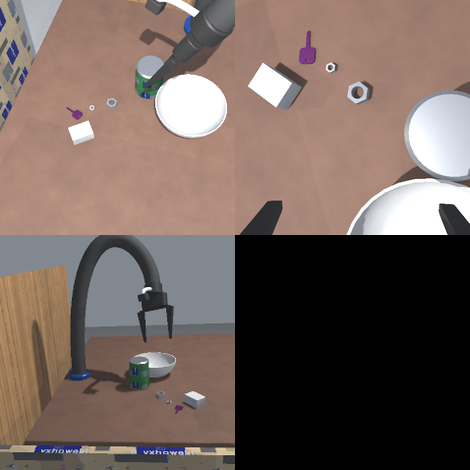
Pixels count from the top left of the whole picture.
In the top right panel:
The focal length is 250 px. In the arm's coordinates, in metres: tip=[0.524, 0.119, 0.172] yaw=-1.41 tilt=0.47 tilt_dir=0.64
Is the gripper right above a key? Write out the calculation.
Key: pixel (307, 52)
Where the gripper would land: (391, 169)
Gap right in the image ≈ -0.120 m
Gap up in the image ≈ 0.160 m
Image right, in the arm's axes = (cos(yaw), sin(yaw)) = (cos(-1.41), sin(-1.41)) = (0.160, -0.987)
Image up, in the arm's axes = (-sin(yaw), cos(yaw)) = (0.987, 0.160)
Move = gap right * image right + gap up * image up = -0.120 * (0.160, -0.987) + 0.160 * (0.987, 0.160) = (0.139, 0.144) m
Goal = tip + move = (0.524, 0.119) + (0.139, 0.144) = (0.663, 0.263) m
Distance to move = sqrt(0.139^2 + 0.144^2) = 0.200 m
Lined up (within 0.02 m)? 0.200 >= 0.02, so no
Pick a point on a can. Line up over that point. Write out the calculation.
Can: pixel (452, 135)
Where the gripper would land: (391, 169)
Gap right in the image ≈ 0.060 m
Gap up in the image ≈ 0.042 m
Image right, in the arm's axes = (cos(yaw), sin(yaw)) = (cos(-1.41), sin(-1.41)) = (0.160, -0.987)
Image up, in the arm's axes = (-sin(yaw), cos(yaw)) = (0.987, 0.160)
Move = gap right * image right + gap up * image up = 0.060 * (0.160, -0.987) + 0.042 * (0.987, 0.160) = (0.051, -0.052) m
Goal = tip + move = (0.524, 0.119) + (0.051, -0.052) = (0.575, 0.067) m
Distance to move = sqrt(0.051^2 + (-0.052)^2) = 0.073 m
Lined up to begin with (within 0.02 m)? 0.073 >= 0.02, so no
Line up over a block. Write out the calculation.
Block: pixel (274, 87)
Where the gripper would land: (391, 169)
Gap right in the image ≈ -0.154 m
Gap up in the image ≈ 0.105 m
Image right, in the arm's axes = (cos(yaw), sin(yaw)) = (cos(-1.41), sin(-1.41)) = (0.160, -0.987)
Image up, in the arm's axes = (-sin(yaw), cos(yaw)) = (0.987, 0.160)
Move = gap right * image right + gap up * image up = -0.154 * (0.160, -0.987) + 0.105 * (0.987, 0.160) = (0.079, 0.169) m
Goal = tip + move = (0.524, 0.119) + (0.079, 0.169) = (0.603, 0.288) m
Distance to move = sqrt(0.079^2 + 0.169^2) = 0.187 m
Lined up to begin with (within 0.02 m)? 0.187 >= 0.02, so no
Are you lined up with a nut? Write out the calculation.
Nut: pixel (354, 88)
Where the gripper would land: (391, 169)
Gap right in the image ≈ -0.047 m
Gap up in the image ≈ 0.103 m
Image right, in the arm's axes = (cos(yaw), sin(yaw)) = (cos(-1.41), sin(-1.41)) = (0.160, -0.987)
Image up, in the arm's axes = (-sin(yaw), cos(yaw)) = (0.987, 0.160)
Move = gap right * image right + gap up * image up = -0.047 * (0.160, -0.987) + 0.103 * (0.987, 0.160) = (0.094, 0.063) m
Goal = tip + move = (0.524, 0.119) + (0.094, 0.063) = (0.618, 0.182) m
Distance to move = sqrt(0.094^2 + 0.063^2) = 0.113 m
Lined up (within 0.02 m)? 0.113 >= 0.02, so no
